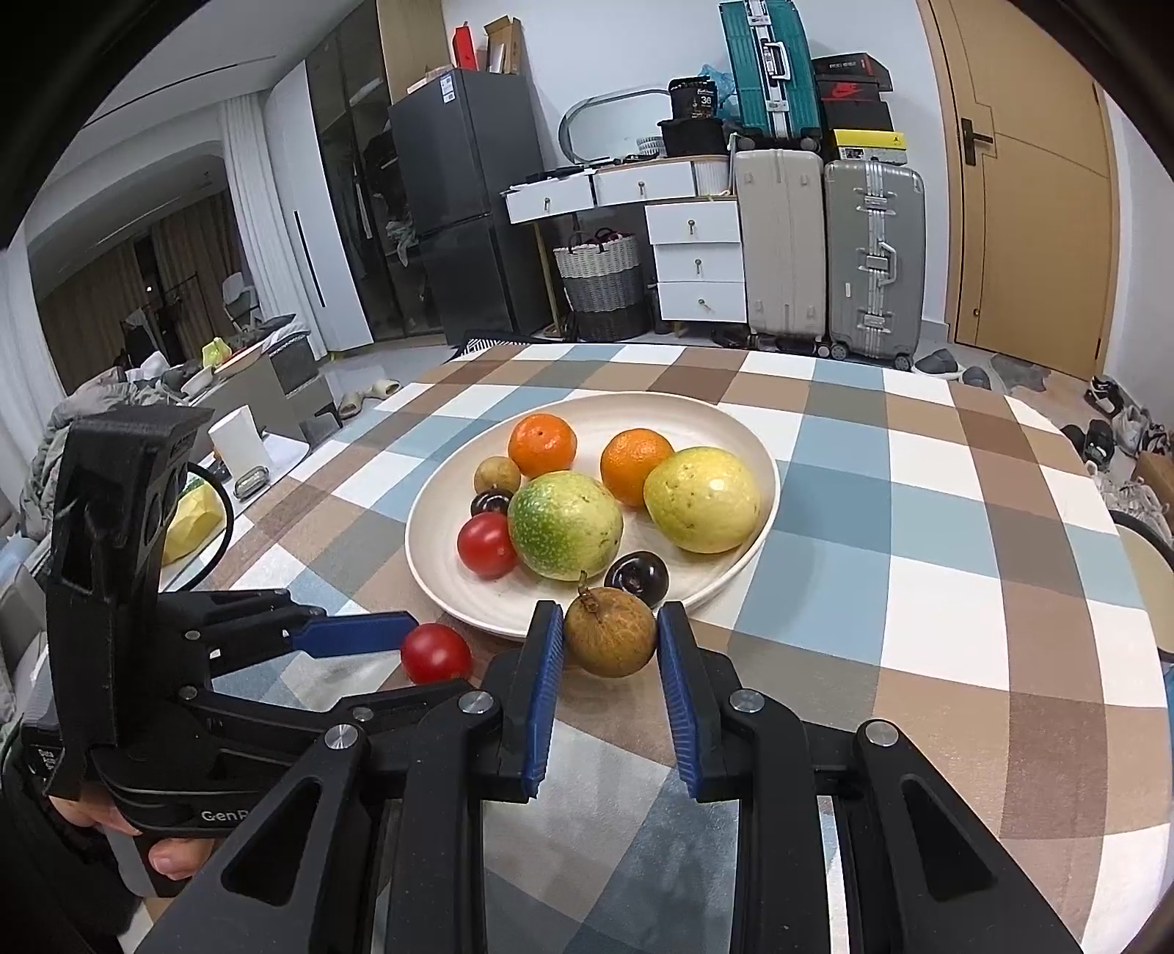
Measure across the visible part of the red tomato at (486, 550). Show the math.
Actual size: about 3.5 cm
Edges: (477, 514), (493, 578)
Size in the image = sqrt((493 - 477)^2 + (578 - 514)^2) = 66 px
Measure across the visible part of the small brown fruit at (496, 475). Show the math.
Actual size: about 3.0 cm
Edges: (475, 475), (521, 475)
Size in the image = 521 - 475 = 46 px
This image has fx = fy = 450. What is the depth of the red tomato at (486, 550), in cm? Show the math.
Depth = focal length * actual size / size in the image = 450 * 3.5 / 66 = 23.9 cm
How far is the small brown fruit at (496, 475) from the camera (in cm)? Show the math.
Depth = focal length * actual size / size in the image = 450 * 3.0 / 46 = 29.3 cm
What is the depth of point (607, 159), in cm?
171.4
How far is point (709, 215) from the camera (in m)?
1.462
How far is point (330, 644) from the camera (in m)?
0.155
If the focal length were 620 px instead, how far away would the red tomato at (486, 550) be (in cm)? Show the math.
Depth = focal length * actual size / size in the image = 620 * 3.5 / 66 = 32.9 cm
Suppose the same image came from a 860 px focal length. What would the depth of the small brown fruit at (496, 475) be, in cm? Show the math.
Depth = focal length * actual size / size in the image = 860 * 3.0 / 46 = 56.1 cm
